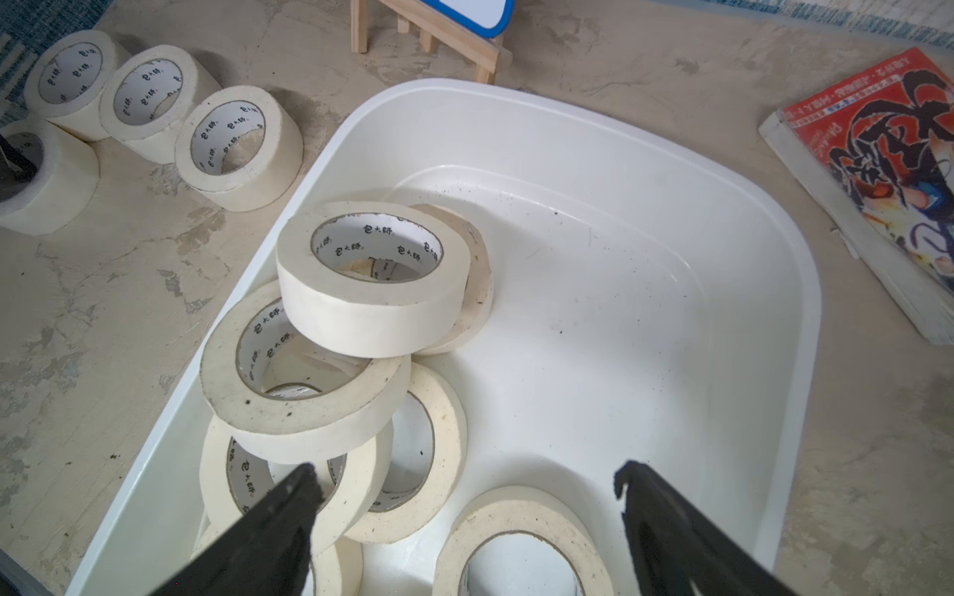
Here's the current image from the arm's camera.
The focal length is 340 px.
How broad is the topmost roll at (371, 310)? 10.3 cm wide.
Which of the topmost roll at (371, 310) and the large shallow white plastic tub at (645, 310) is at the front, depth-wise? Pretty sure it's the topmost roll.
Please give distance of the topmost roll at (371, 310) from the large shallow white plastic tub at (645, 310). Just about 22.6 cm.
